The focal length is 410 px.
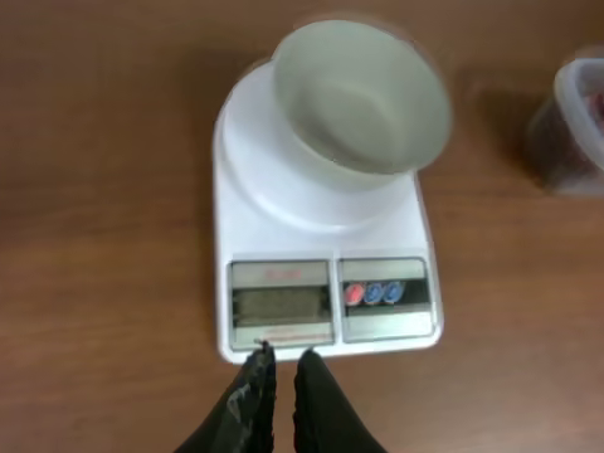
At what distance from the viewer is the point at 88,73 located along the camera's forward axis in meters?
0.31

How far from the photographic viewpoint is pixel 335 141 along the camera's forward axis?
29.1cm

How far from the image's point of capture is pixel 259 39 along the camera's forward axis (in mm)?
367

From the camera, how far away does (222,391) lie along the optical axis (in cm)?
24.9

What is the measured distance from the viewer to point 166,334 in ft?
0.83

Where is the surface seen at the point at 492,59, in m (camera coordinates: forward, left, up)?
(0.440, -0.205, 0.179)

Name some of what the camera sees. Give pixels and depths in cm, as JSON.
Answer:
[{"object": "empty pale bowl", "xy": [360, 95], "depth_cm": 31.1}, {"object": "white scale", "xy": [325, 258], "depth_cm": 27.6}]

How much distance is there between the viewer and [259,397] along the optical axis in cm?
7.2

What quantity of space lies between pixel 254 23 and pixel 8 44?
0.20m

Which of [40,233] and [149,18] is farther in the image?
[149,18]

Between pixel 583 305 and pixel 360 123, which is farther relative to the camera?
pixel 583 305

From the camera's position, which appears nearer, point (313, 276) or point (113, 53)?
point (313, 276)

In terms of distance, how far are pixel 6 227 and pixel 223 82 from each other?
19.1 cm

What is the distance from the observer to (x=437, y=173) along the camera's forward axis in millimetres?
359

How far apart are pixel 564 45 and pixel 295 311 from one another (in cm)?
47.0

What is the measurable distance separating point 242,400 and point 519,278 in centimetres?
33.0

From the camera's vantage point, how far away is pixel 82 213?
0.881ft

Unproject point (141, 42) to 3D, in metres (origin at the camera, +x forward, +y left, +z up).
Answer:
(0.333, 0.133, 0.152)
